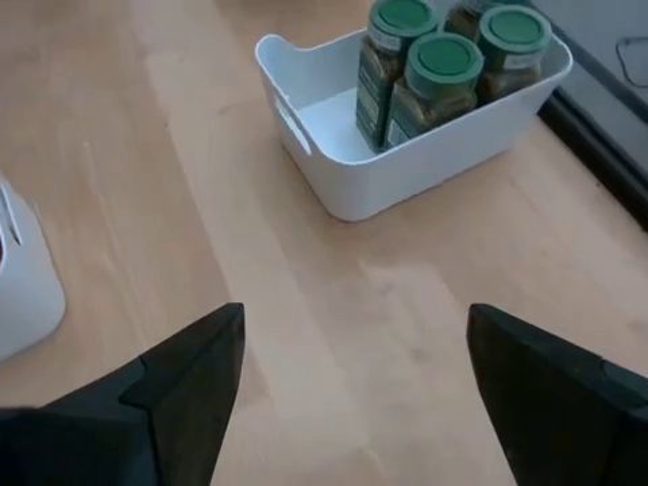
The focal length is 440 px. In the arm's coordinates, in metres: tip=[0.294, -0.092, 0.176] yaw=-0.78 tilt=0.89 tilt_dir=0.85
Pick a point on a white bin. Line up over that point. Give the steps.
White bin: at (18, 305)
Spot straight below the gripper: (355, 425)
Error right in the image ≈ -0.197 m
Error up in the image ≈ 0.060 m
Image right, in the arm's axes = (cos(yaw), sin(yaw)) = (cos(-0.78), sin(-0.78)) = (0.711, -0.703)
Image up, in the arm's axes = (-sin(yaw), cos(yaw)) = (0.703, 0.711)
Move = error right · image right + error up · image up = -0.197 · (0.711, -0.703) + 0.060 · (0.703, 0.711) = (-0.098, 0.181) m
Goal = tip + move = (0.294, -0.092) + (-0.098, 0.181) = (0.196, 0.089) m
Distance to move = √((-0.098)² + 0.181²) = 0.206 m
Lined up already (within 0.02 m)? 0.206 ≥ 0.02, so no
